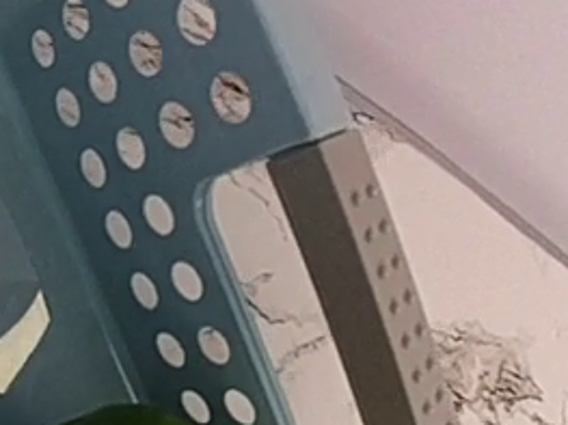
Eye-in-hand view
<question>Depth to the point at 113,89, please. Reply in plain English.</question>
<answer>It's about 0.142 metres away.</answer>
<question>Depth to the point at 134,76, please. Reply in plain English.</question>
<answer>It's about 0.137 metres away.</answer>
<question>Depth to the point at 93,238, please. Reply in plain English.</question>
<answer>It's about 0.165 metres away.</answer>
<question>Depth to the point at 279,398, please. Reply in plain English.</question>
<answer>It's about 0.145 metres away.</answer>
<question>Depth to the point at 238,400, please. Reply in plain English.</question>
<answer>It's about 0.150 metres away.</answer>
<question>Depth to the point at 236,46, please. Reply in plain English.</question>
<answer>It's about 0.119 metres away.</answer>
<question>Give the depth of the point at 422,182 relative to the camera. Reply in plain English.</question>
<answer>Around 0.272 metres.</answer>
